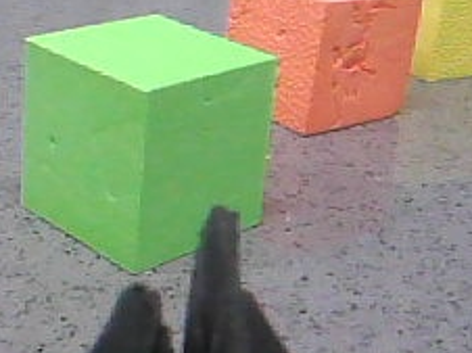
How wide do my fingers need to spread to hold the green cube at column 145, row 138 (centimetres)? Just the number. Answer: 8.3
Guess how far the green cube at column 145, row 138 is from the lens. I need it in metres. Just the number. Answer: 0.304
